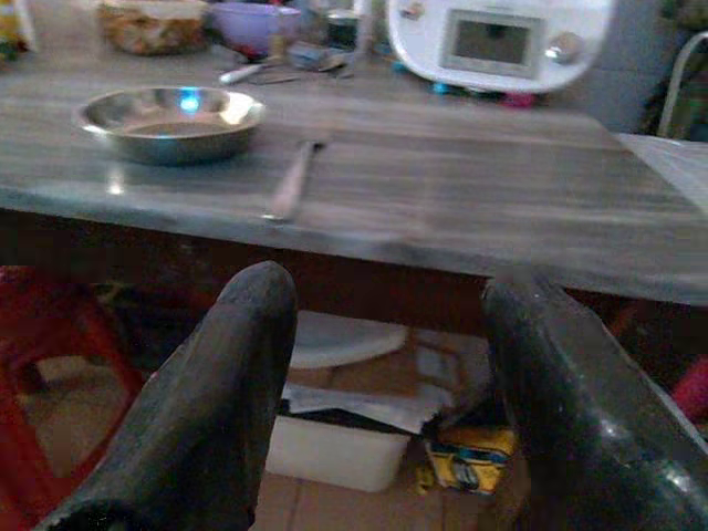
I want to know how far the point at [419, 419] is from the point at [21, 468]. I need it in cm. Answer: 56.2 cm
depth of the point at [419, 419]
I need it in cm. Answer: 70.1 cm
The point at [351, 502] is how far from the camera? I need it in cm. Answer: 82.0 cm
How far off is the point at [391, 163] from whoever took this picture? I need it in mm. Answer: 359 mm
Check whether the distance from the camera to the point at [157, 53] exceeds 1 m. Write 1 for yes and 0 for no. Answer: 0
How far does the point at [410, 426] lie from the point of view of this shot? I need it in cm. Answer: 70.3 cm
